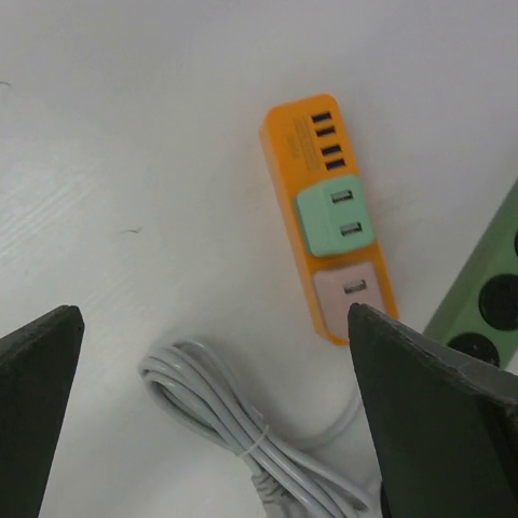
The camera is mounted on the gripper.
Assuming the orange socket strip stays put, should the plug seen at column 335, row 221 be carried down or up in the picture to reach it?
up
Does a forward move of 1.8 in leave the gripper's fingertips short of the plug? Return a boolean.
true
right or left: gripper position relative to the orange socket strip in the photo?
left
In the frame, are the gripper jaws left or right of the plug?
left
